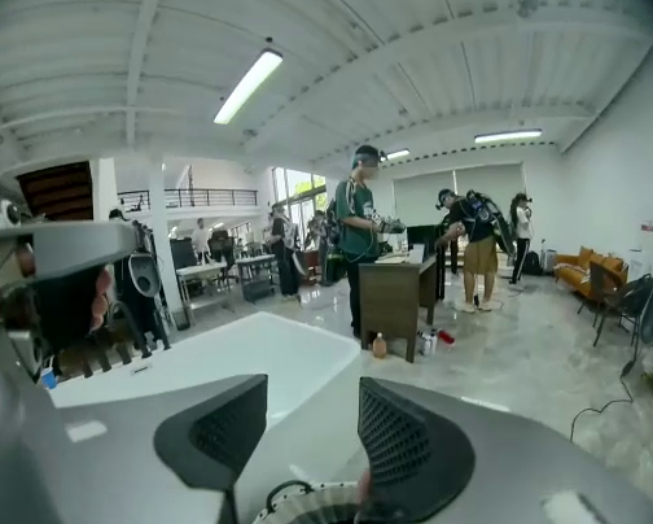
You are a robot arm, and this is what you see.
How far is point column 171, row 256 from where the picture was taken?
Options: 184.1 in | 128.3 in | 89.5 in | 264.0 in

89.5 in

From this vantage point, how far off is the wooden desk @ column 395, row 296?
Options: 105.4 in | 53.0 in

53.0 in

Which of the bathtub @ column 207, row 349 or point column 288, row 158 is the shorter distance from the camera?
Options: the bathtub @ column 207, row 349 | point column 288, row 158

the bathtub @ column 207, row 349

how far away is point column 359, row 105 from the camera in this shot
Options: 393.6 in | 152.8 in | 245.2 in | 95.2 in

95.2 in

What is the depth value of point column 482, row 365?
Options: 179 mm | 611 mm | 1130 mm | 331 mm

1130 mm

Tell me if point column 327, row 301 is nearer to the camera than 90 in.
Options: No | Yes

No

